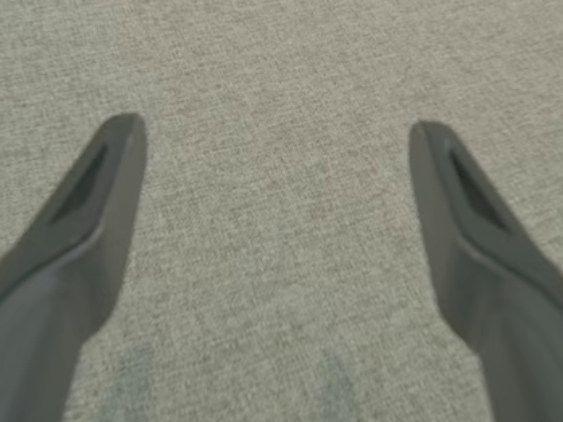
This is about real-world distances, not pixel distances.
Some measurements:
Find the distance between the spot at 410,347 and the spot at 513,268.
3.7 inches

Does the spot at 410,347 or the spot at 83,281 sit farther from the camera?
The spot at 410,347 is further away.

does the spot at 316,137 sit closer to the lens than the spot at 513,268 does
no

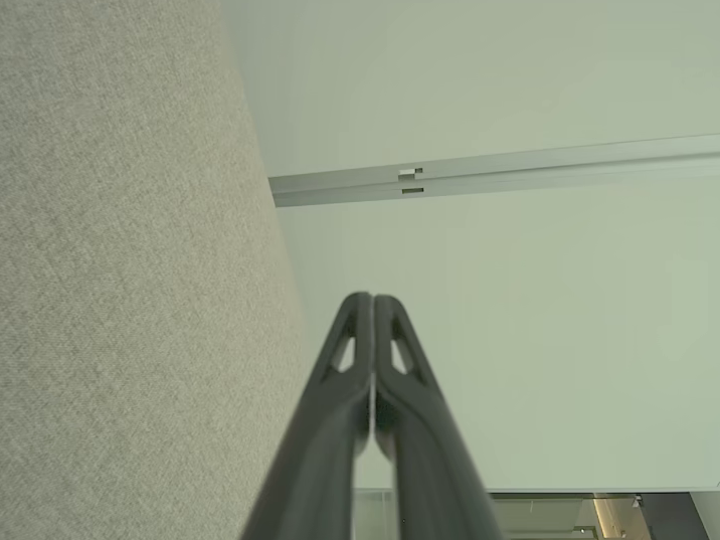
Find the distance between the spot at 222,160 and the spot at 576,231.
25.2 inches

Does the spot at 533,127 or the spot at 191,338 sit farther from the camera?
The spot at 533,127 is further away.

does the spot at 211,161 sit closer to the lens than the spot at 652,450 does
yes

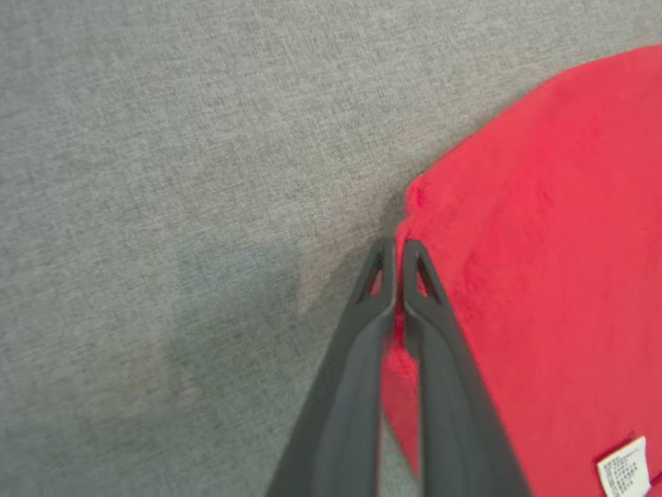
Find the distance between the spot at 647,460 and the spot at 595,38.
7.7 inches

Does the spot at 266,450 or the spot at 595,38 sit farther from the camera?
The spot at 595,38 is further away.

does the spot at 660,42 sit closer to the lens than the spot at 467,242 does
no

